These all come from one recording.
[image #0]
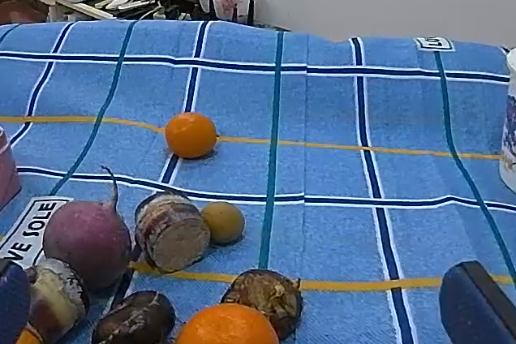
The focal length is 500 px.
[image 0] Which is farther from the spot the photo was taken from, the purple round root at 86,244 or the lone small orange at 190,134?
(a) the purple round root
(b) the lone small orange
(b) the lone small orange
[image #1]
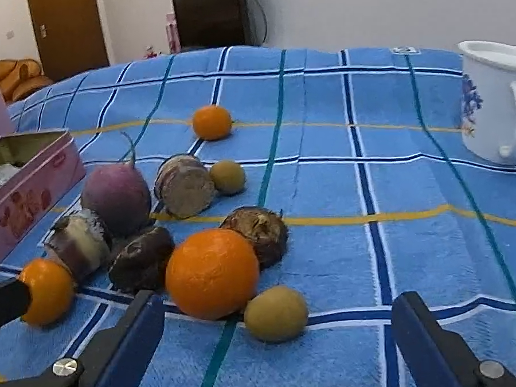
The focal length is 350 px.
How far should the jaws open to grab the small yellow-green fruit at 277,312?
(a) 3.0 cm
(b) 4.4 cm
(a) 3.0 cm
